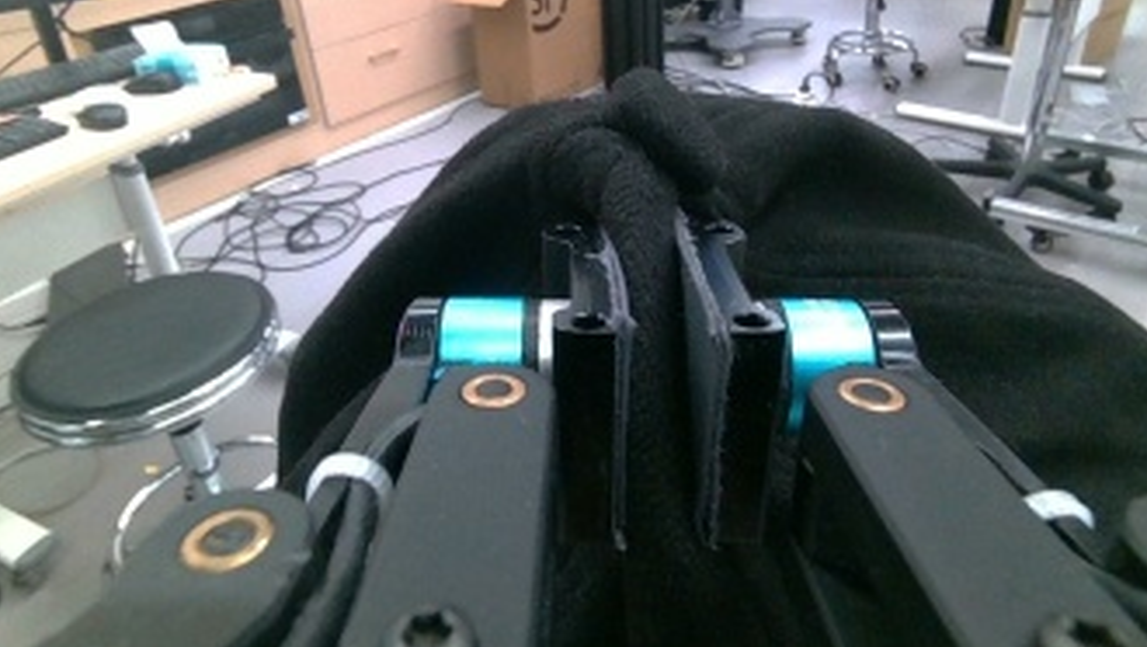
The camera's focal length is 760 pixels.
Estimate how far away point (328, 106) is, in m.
2.636
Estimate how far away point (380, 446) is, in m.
0.070
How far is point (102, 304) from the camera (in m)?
1.024
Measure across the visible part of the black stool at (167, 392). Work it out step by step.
Physical size ≈ 29.2 cm
Opposite edges: (107, 297), (217, 471)
Size in the image = √((217 − 107)² + (471 − 297)²) = 206 px
